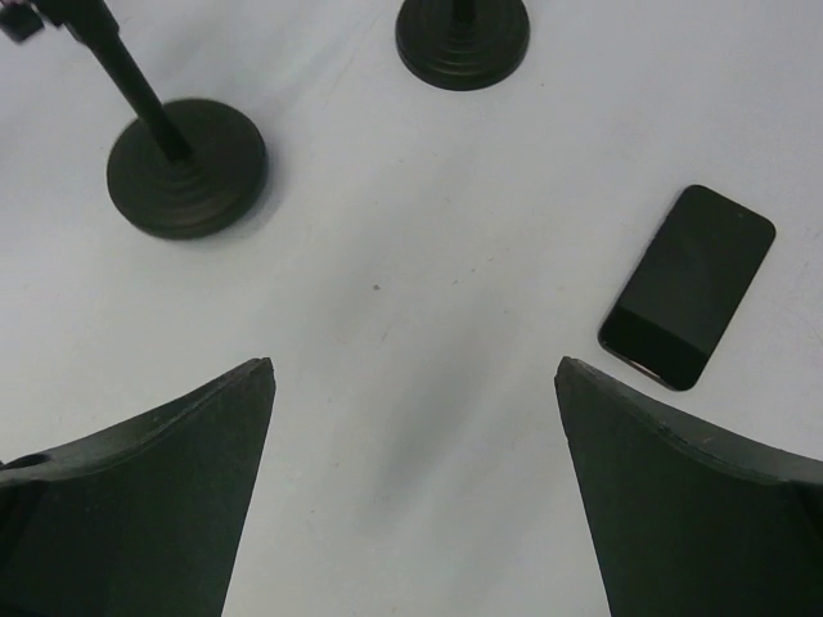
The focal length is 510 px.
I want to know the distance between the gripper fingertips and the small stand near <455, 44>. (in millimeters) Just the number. 347
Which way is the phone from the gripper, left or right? right
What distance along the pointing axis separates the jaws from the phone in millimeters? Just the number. 137
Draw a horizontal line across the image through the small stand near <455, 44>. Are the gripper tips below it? yes
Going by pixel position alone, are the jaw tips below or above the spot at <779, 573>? above
